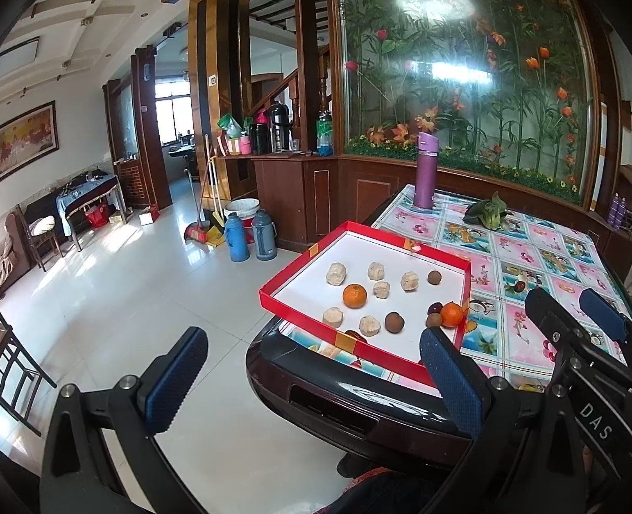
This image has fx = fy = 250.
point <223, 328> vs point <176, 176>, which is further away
Point <176, 176>, I'd say.
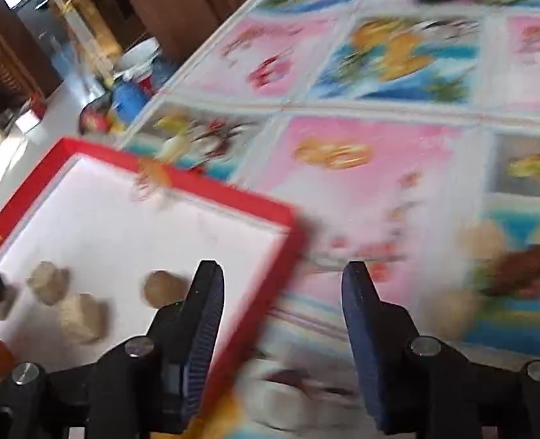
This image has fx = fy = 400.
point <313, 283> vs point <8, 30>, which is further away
Point <8, 30>, I'd say.
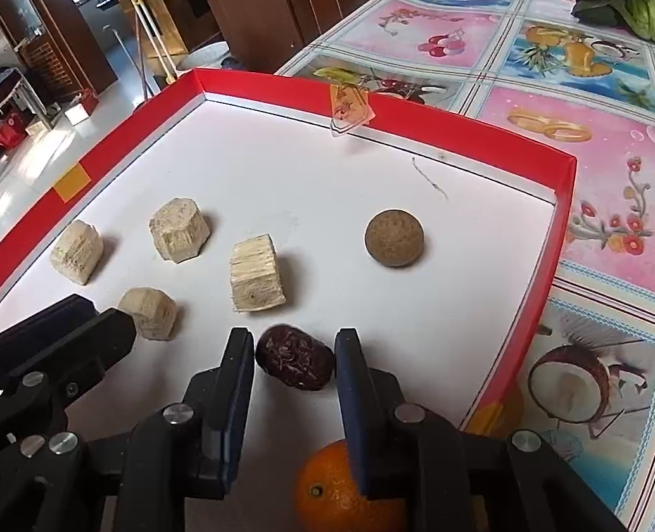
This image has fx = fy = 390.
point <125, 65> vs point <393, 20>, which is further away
Point <125, 65>, I'd say.
